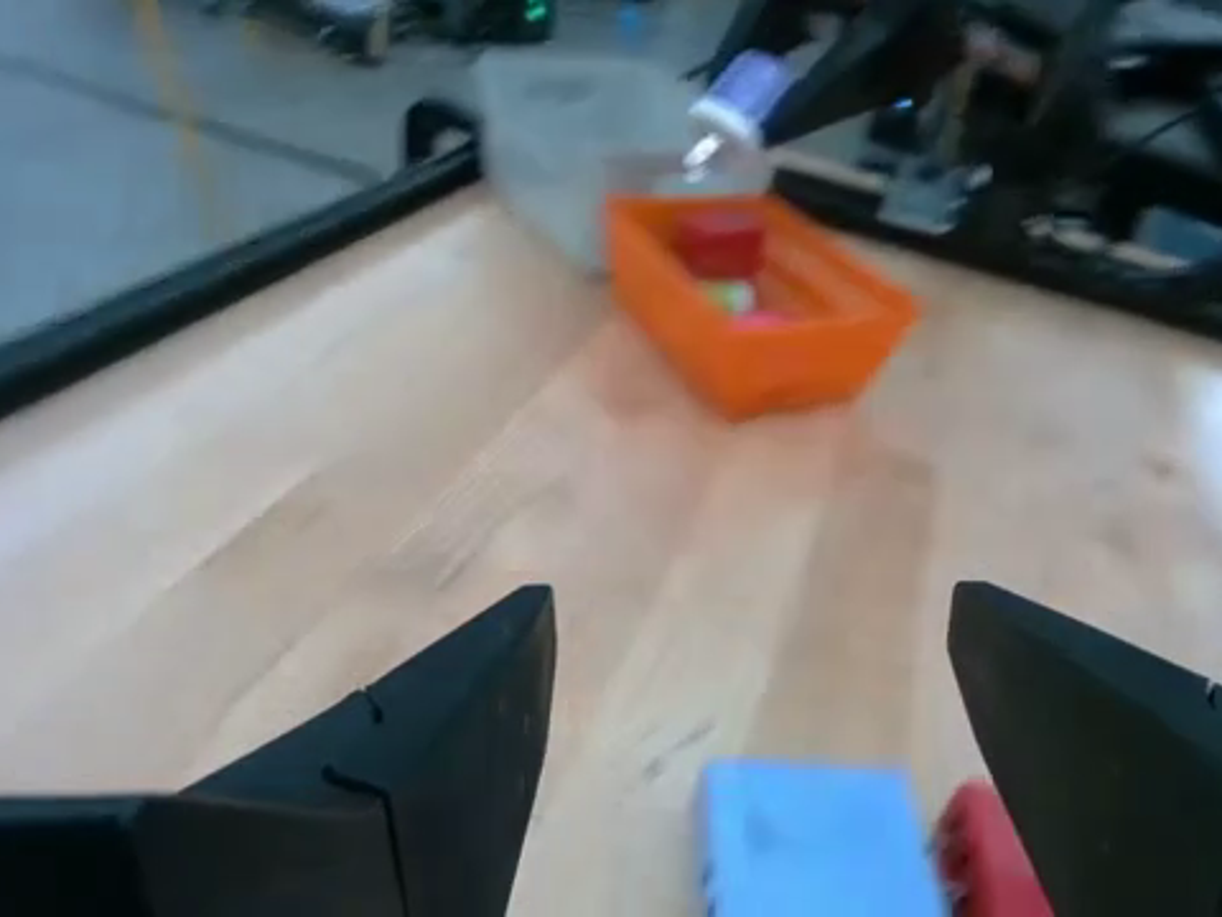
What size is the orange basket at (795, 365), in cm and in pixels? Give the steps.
Real size ≈ 17.1 cm
Edges: (609, 198), (861, 389)
Size in pixels = √((861 − 609)² + (389 − 198)²) = 316 px
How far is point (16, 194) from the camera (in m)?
2.195
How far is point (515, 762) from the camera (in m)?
0.088
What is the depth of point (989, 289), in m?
0.588
